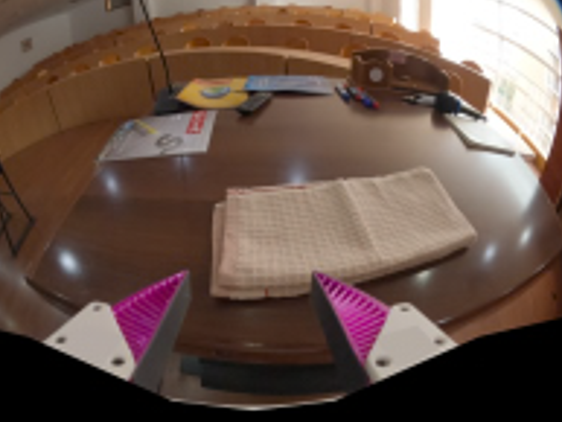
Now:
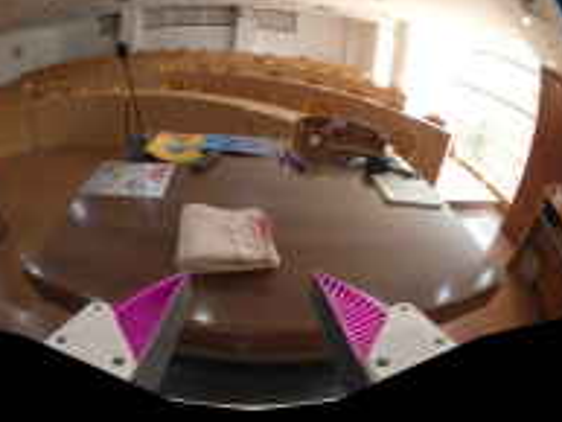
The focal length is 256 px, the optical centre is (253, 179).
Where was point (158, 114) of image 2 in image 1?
[185, 73]
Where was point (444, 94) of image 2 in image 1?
[474, 41]
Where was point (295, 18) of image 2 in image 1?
out of view
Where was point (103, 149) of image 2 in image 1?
[131, 118]
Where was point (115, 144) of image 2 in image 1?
[142, 110]
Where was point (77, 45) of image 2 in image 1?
[89, 24]
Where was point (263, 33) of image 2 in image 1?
out of view
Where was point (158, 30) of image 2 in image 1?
out of view
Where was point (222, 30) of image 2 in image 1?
out of view
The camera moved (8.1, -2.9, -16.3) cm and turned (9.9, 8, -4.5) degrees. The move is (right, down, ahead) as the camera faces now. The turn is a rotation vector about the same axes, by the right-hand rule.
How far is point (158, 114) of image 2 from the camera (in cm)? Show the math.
Match in image 1: (185, 73)
Lens distortion: too large to triangulate
Depth ≈ 279.1 cm
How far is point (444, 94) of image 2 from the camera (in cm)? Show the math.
Match in image 1: (474, 41)
Lens distortion: too large to triangulate
Depth ≈ 411.5 cm
